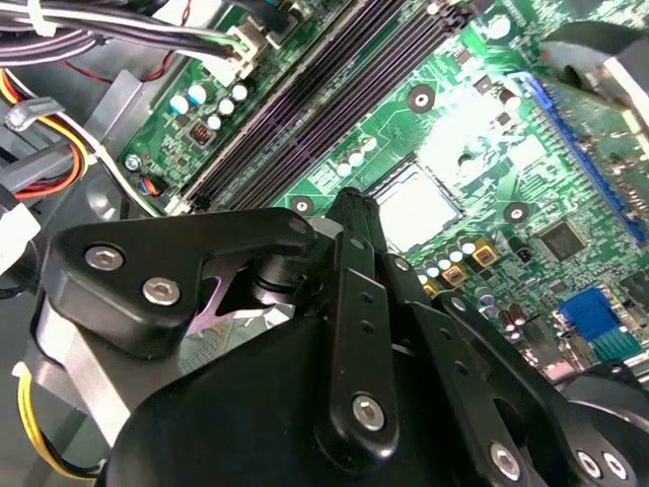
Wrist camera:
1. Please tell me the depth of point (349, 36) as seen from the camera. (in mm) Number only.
157
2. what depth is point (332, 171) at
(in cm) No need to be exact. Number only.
19
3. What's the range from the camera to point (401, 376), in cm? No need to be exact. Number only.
8
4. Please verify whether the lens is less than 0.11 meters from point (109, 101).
No.
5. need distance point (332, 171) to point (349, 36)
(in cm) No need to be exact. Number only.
6
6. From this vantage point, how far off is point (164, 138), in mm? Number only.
191
